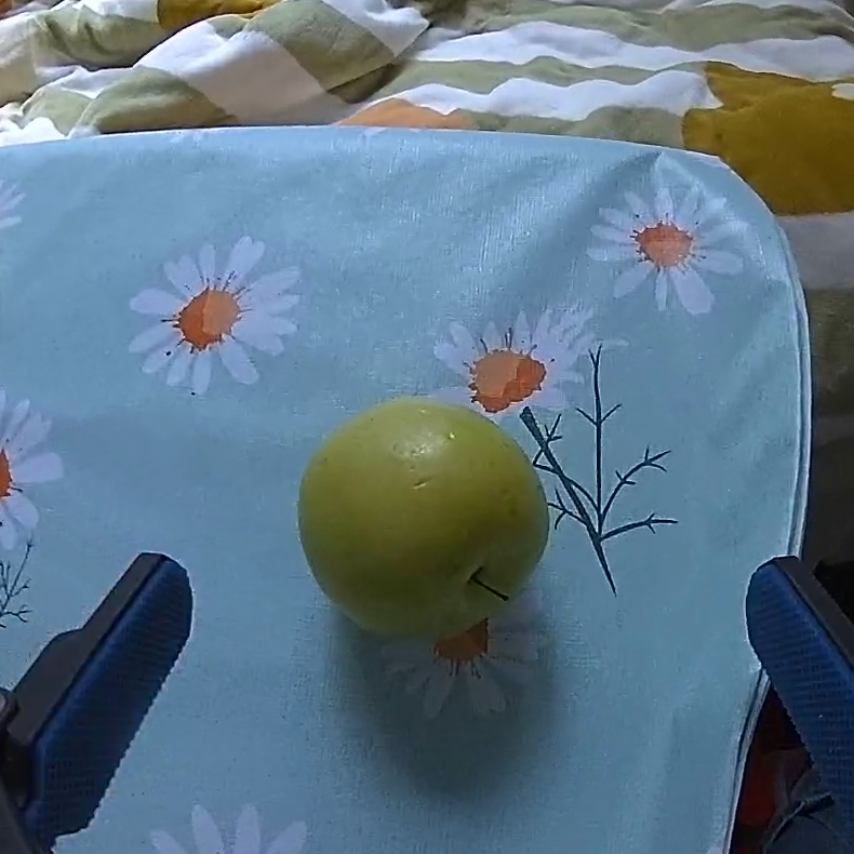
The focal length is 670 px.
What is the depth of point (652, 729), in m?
0.145
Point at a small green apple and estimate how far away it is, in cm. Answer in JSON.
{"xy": [422, 504], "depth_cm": 12.8}
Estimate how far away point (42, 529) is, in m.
0.174
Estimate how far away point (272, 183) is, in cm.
23.6
